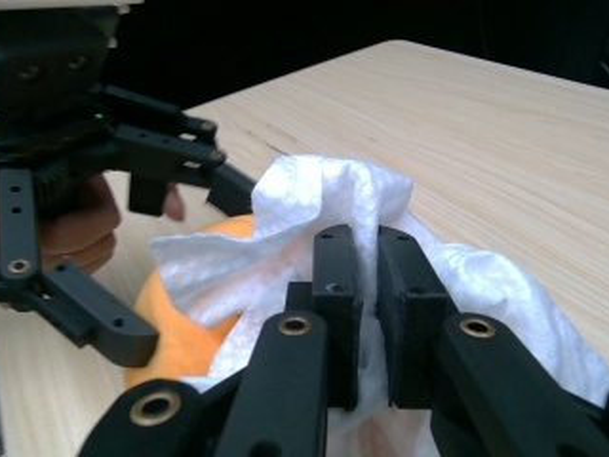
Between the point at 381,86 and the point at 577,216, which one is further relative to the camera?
the point at 381,86

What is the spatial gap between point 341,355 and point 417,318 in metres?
0.015

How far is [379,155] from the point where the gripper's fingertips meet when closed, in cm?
29.0

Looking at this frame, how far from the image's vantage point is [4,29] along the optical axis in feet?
0.486

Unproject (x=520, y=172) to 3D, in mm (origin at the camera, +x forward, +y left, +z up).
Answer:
(339, -181, 47)

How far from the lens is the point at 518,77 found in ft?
1.606

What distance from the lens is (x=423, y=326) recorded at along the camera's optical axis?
7.4 cm

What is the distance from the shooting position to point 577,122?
15.44 inches

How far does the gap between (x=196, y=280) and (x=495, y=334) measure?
0.234 feet

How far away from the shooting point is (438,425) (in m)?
0.070

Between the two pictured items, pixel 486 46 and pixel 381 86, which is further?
pixel 486 46

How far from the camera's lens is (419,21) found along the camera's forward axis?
119.6 centimetres

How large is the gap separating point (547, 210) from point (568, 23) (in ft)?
4.958

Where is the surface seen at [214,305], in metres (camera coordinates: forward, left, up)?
(0.109, 0.024, -0.020)

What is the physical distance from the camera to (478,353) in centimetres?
6.1

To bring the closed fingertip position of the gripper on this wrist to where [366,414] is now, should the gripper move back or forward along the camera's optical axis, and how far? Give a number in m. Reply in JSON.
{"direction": "back", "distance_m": 0.032}

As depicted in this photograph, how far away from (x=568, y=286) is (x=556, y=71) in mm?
1592

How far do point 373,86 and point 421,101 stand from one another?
7.4 centimetres

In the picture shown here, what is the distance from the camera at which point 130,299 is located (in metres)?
0.280

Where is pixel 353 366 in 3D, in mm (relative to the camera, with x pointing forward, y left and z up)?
(76, -9, -25)

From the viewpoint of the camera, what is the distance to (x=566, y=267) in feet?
0.837

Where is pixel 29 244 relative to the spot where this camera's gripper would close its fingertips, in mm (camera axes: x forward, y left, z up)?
(26, 103, 1)

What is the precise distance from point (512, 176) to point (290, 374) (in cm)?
33.6

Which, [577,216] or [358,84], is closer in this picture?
[577,216]

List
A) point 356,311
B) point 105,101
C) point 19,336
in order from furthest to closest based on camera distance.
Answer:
point 19,336 > point 105,101 > point 356,311

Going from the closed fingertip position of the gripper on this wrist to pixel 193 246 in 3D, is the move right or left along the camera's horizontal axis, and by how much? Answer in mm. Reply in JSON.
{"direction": "left", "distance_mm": 40}

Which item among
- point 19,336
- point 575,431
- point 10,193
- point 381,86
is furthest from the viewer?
point 381,86
